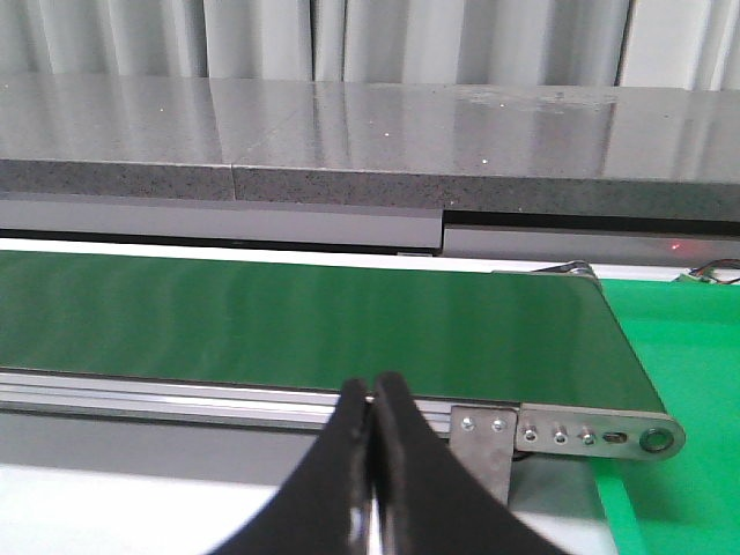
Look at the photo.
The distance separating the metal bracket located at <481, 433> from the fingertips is 20.3 centimeters.
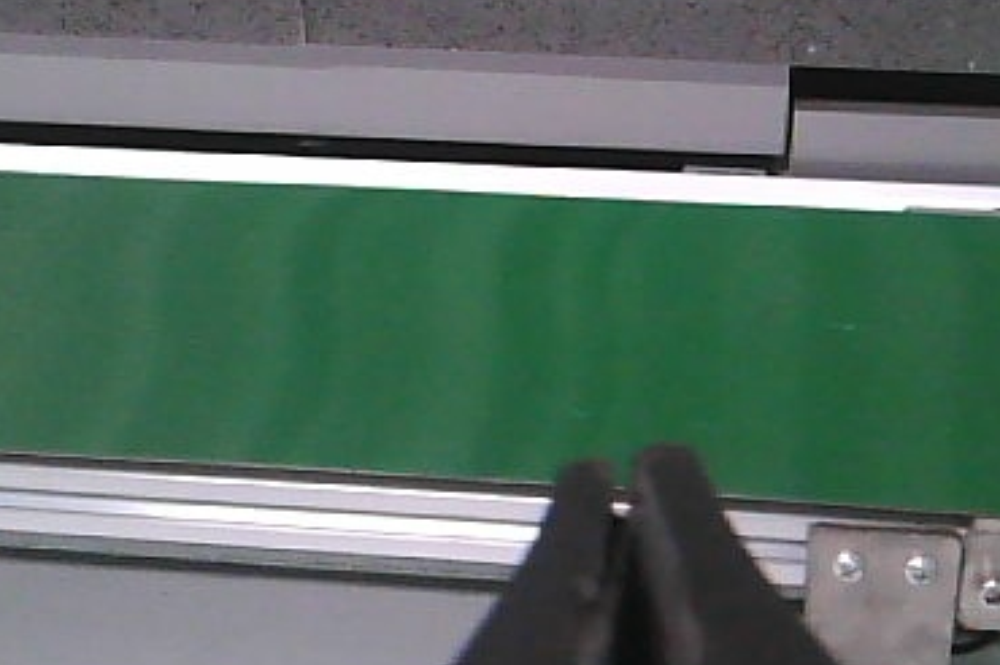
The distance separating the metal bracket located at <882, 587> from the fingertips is 20.3 centimeters.
